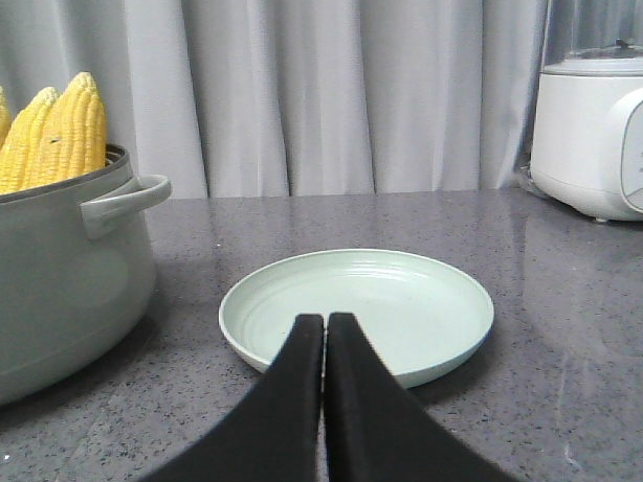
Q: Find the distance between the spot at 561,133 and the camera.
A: 60.3cm
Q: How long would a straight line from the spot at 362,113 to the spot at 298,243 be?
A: 24.6cm
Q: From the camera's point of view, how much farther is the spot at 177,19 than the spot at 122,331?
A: 32.7cm
